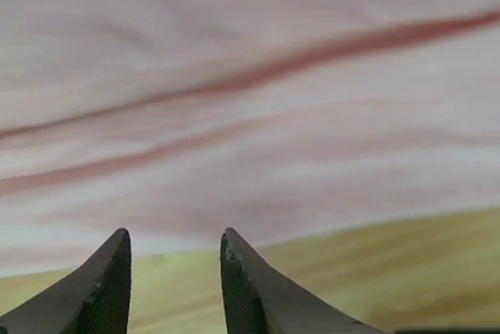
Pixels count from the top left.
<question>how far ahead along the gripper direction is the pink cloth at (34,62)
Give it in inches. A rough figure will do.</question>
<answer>4 inches</answer>
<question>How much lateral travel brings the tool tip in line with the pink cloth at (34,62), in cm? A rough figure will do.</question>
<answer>left by 7 centimeters</answer>
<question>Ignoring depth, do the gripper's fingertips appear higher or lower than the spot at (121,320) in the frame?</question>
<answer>higher</answer>
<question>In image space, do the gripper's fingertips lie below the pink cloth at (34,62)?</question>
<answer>yes</answer>
